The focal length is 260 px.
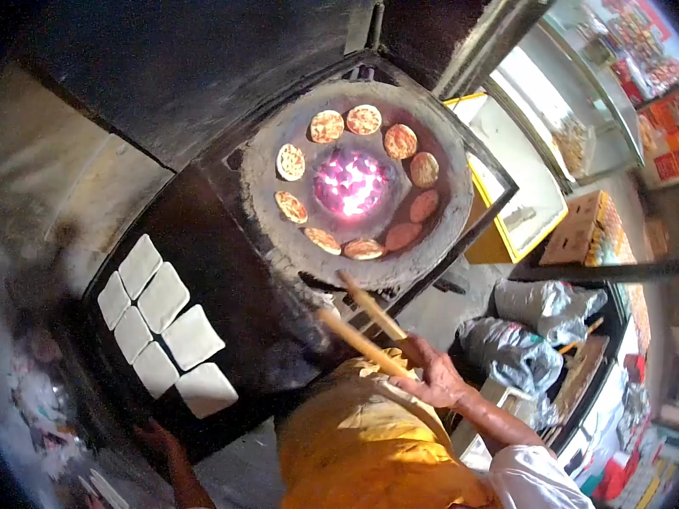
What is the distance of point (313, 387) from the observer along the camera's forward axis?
0.51m

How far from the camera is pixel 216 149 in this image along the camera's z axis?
58.1 cm

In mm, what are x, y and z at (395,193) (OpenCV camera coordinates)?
(162, -176, 729)

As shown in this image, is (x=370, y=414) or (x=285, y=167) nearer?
(x=370, y=414)

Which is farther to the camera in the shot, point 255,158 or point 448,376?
point 255,158

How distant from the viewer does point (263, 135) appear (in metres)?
0.60

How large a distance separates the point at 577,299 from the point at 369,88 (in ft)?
3.71

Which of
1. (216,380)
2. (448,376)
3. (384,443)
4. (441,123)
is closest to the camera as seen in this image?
(384,443)

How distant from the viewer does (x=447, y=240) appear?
1.846ft

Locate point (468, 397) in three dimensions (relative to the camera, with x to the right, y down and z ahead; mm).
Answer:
(204, 228, 333)

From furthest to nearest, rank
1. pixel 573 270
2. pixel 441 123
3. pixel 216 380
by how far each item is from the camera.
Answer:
pixel 573 270 → pixel 441 123 → pixel 216 380

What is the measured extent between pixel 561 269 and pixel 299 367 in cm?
127.7

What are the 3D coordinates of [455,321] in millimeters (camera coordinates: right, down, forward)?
(626, 361, 1279)

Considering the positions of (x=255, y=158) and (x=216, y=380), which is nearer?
(x=216, y=380)

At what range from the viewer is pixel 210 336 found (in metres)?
0.51

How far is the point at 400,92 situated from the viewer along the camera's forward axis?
0.61 meters

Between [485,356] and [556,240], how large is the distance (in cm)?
74.8

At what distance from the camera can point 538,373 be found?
754 millimetres

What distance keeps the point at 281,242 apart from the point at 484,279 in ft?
3.95

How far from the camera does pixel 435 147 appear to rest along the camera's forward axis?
25.31 inches

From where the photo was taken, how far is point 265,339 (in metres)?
0.52

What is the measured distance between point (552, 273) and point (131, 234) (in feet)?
5.51

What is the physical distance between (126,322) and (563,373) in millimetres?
1666
